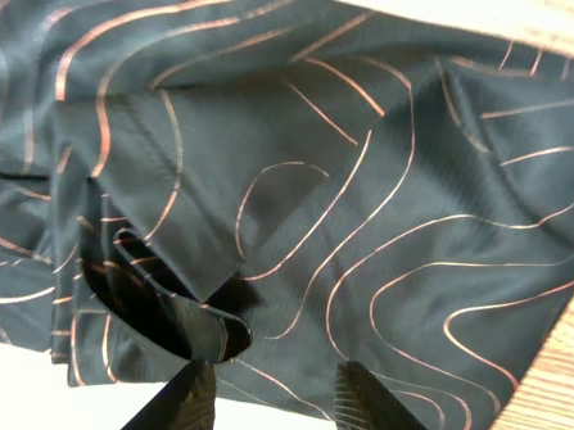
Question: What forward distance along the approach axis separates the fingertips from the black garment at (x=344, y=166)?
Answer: 3.0in ahead.

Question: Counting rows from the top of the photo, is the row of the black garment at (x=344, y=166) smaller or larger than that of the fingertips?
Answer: The row number is smaller for the black garment at (x=344, y=166).

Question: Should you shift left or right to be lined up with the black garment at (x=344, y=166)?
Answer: Right for the black garment at (x=344, y=166).

